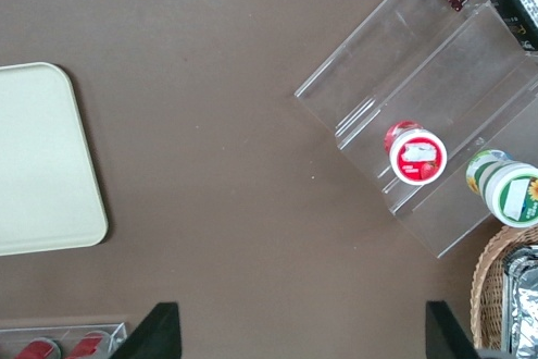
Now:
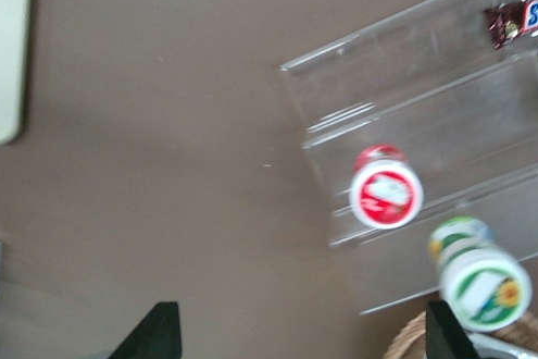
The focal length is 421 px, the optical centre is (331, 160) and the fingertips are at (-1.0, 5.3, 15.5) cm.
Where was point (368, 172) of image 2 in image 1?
[398, 146]
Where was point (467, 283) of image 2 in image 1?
[504, 195]
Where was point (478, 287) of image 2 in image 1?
[513, 195]
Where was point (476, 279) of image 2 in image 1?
[509, 189]
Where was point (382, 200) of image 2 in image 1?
[417, 162]
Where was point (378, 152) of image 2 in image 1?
[398, 129]
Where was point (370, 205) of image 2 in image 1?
[409, 169]
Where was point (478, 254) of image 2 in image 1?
[503, 170]
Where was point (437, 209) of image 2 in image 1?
[461, 153]
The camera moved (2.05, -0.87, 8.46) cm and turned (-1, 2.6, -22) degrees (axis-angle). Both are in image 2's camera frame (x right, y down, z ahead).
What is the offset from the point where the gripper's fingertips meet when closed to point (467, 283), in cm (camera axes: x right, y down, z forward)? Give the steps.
In image 1: (504, 195)
Lens distortion: small
Without the rotation = (504, 195) rotated by (1, -2.6, 22) degrees = (458, 245)
Disparity in y = 245 − 283 = -38 px
Pixels from centre = 245 − 160 = 85 px
Depth = (focal length × move down − pixels from centre × move ahead) ÷ disparity = (421 × (-0.87) − 85 × 8.46) ÷ (-38) = (-366.27 − 719.1) ÷ (-38) = -1085.37 ÷ (-38) = 28.6 cm
Right of the camera ≈ 9.4 cm
Down from the camera ≈ 8.5 cm
Offset = (right, down, depth) − fingertips = (9.4, 8.5, 28.6) − (-1.0, 5.3, 15.5) = (10.4, 3.2, 13.1) cm
Would the fingertips close on that exact spot? no
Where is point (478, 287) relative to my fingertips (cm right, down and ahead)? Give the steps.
In image 1: (513, 195)
Lens distortion: small
Without the rotation = (513, 195) rotated by (1, -2.6, 22) degrees = (466, 248)
Disparity in y = 248 − 287 = -39 px
Pixels from centre = 248 − 160 = 88 px
Depth = (focal length × move down − pixels from centre × move ahead) ÷ disparity = (421 × (-0.87) − 88 × 8.46) ÷ (-39) = (-366.27 − 744.48) ÷ (-39) = -1110.75 ÷ (-39) = 28.5 cm
Right of the camera ≈ 10.1 cm
Down from the camera ≈ 8.7 cm
Offset = (right, down, depth) − fingertips = (10.1, 8.7, 28.5) − (-1.0, 5.3, 15.5) = (11.1, 3.4, 13.0) cm
Would the fingertips close on that exact spot? no
